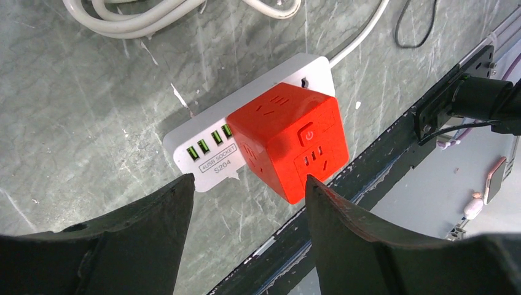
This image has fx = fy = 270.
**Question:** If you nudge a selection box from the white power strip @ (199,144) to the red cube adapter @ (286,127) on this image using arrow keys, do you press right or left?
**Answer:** right

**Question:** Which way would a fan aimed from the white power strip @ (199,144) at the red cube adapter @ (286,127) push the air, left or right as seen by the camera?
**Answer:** right

